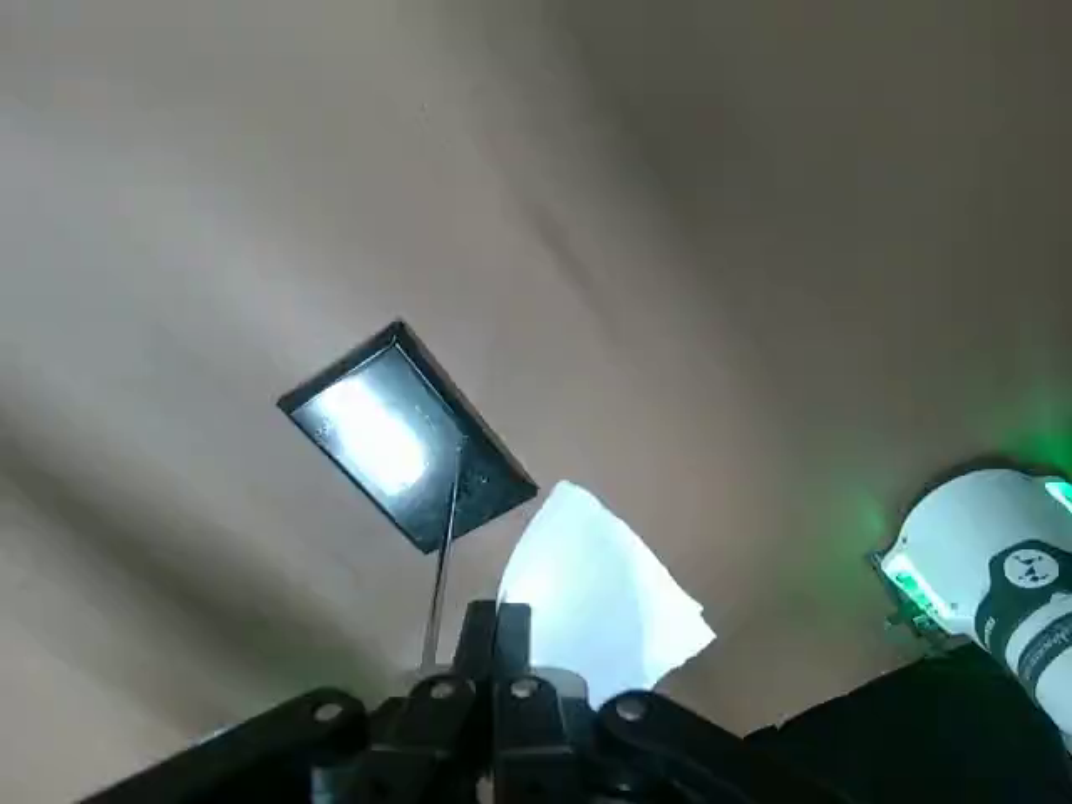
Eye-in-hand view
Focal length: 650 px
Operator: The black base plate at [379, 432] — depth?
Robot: 565 millimeters
